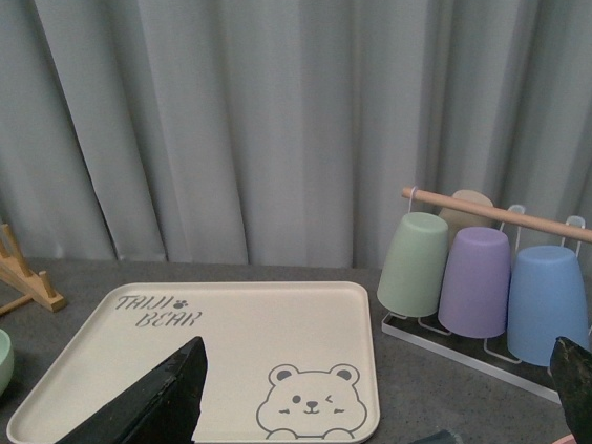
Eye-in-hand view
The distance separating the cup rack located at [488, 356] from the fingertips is 44 centimeters.
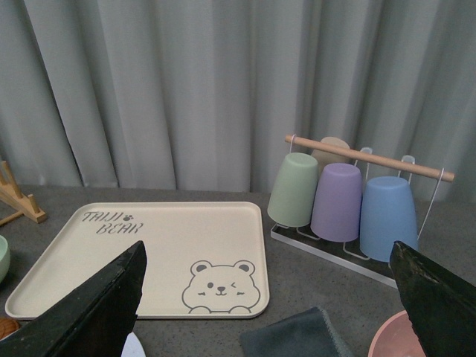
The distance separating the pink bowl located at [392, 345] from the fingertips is 29 centimeters.
